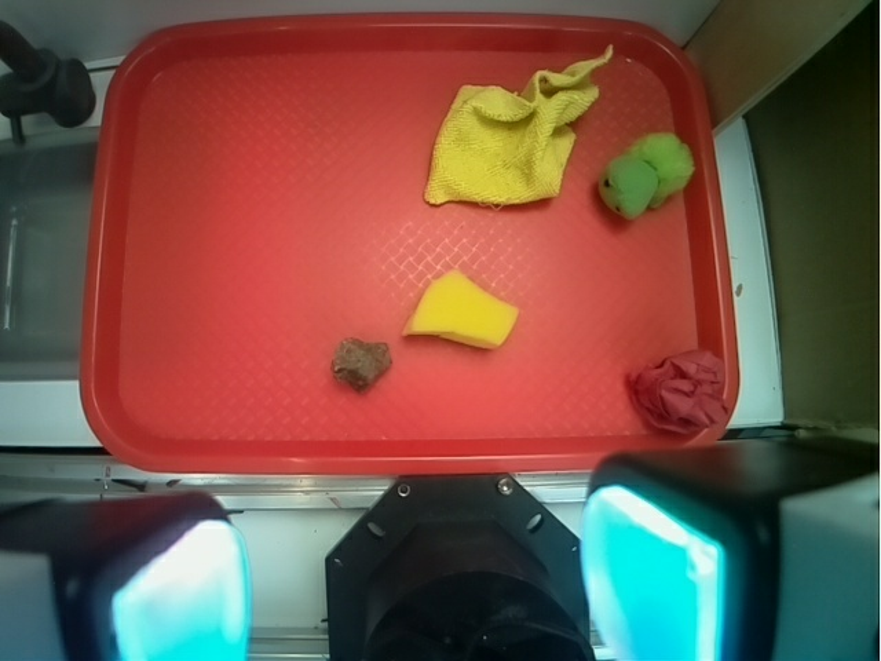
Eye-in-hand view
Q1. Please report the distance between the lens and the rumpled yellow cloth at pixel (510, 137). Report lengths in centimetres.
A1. 28.5 centimetres

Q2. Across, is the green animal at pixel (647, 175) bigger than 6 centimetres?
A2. No

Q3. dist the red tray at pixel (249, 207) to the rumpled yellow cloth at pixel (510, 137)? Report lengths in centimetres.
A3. 17.4 centimetres

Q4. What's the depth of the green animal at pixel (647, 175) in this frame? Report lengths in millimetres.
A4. 272 millimetres

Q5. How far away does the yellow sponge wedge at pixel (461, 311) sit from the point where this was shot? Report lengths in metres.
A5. 0.265 metres

